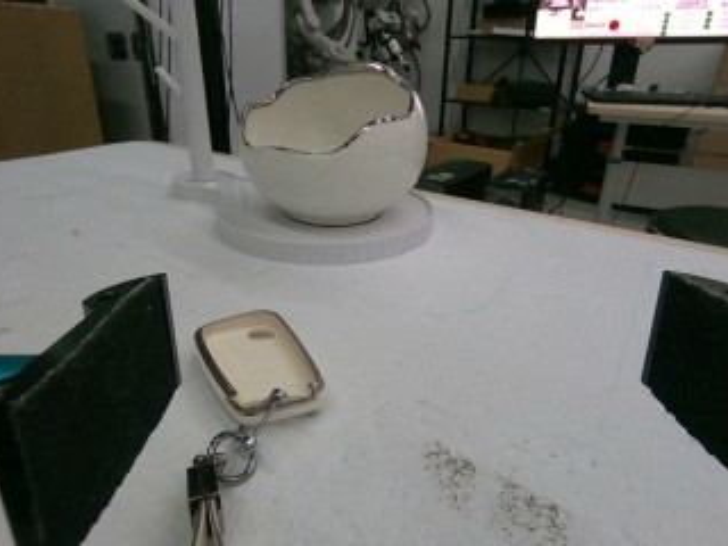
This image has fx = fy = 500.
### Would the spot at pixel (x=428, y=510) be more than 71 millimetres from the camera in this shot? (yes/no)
Yes

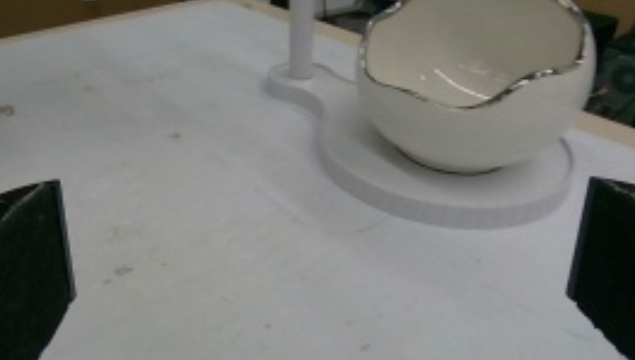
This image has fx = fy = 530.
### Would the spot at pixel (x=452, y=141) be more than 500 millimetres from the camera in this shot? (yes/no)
No

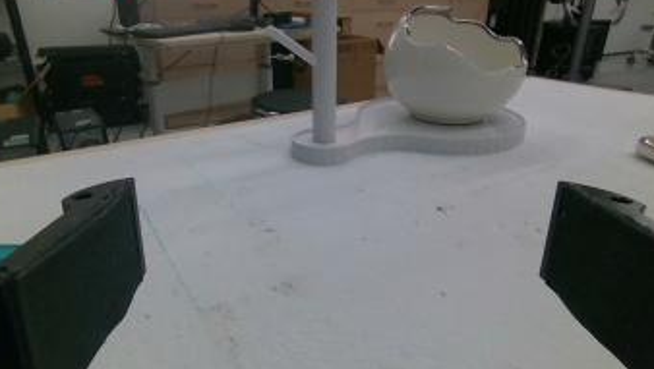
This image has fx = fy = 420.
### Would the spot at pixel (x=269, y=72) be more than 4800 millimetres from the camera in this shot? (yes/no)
No

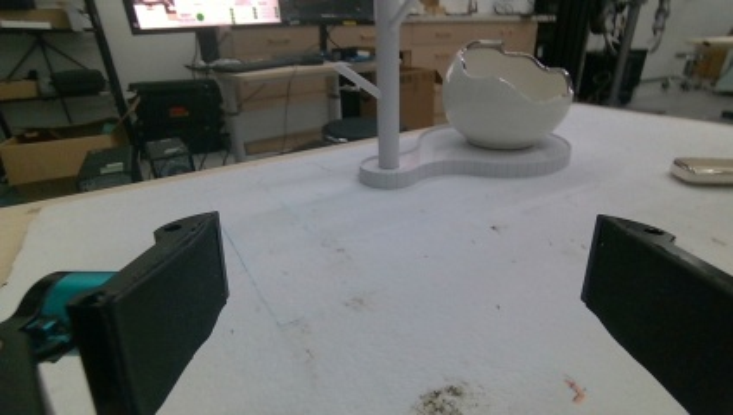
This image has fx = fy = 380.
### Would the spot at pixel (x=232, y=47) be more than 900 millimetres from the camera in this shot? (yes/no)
Yes

